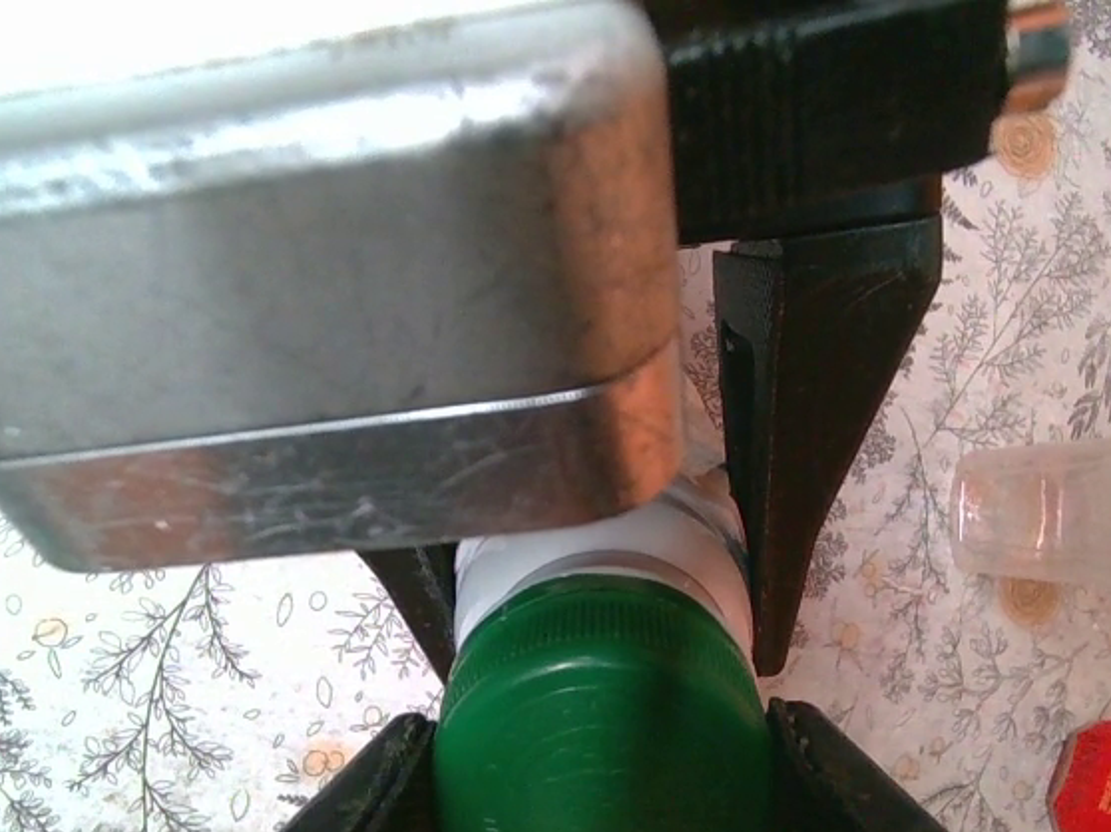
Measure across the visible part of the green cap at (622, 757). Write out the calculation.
True size ~ 3.4 cm
Opposite edges: (437, 757), (769, 757)
Apparent size = 769 - 437 = 332 px
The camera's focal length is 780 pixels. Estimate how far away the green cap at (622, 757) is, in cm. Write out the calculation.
Distance = focal length * true size / apparent size = 780 * 3.4 / 332 = 8.0 cm
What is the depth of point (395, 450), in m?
0.04
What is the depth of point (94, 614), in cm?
24.7
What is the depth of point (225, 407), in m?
0.04
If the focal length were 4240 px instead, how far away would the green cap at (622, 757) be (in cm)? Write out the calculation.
Distance = focal length * true size / apparent size = 4240 * 3.4 / 332 = 43.4 cm
